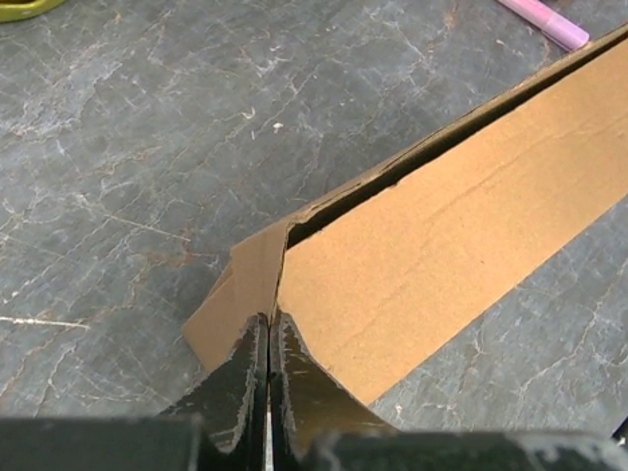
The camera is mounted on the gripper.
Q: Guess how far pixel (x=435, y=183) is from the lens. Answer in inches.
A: Around 8.3 in.
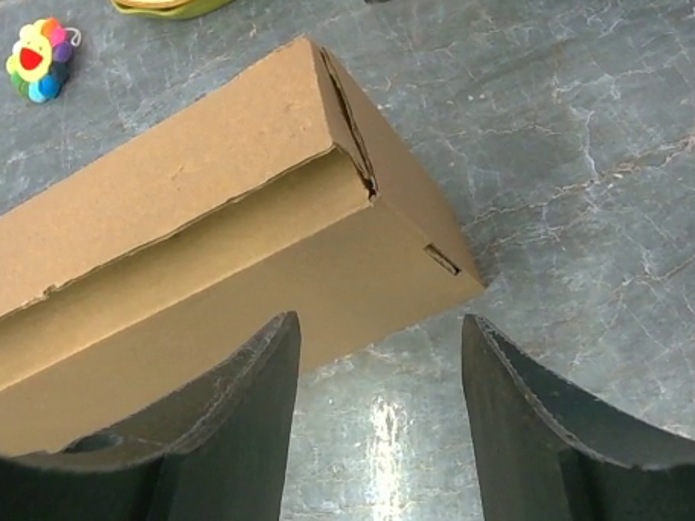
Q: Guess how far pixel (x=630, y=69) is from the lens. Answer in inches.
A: Around 13.1 in.
